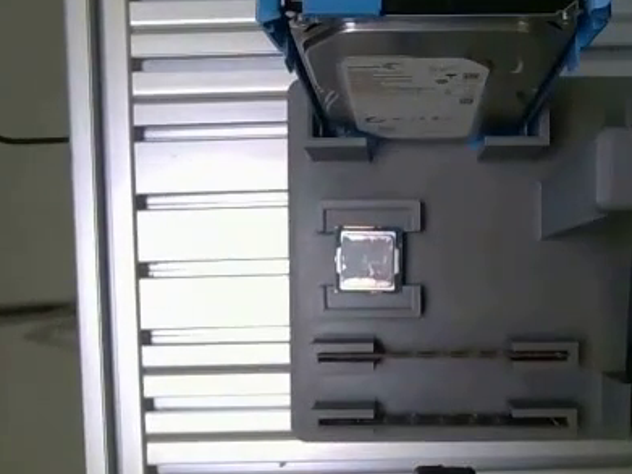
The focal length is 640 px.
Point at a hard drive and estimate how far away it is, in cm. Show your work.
Pixel: (429, 54)
Opposite edges: (278, 46), (580, 51)
Size in pixels = √((580 − 278)² + (51 − 46)²) = 302 px
Physical size ≈ 11.1 cm
Distance = focal length × physical size / size in pixels = 640 × 11.1 / 302 = 23.5 cm
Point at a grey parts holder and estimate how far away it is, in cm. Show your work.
Pixel: (513, 347)
Opposite edges: (478, 148), (478, 439)
Size in pixels = 439 − 148 = 291 px
Physical size ≈ 16.3 cm
Distance = focal length × physical size / size in pixels = 640 × 16.3 / 291 = 35.8 cm
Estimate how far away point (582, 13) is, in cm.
21.5
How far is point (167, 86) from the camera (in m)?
0.37
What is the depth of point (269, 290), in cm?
37.1
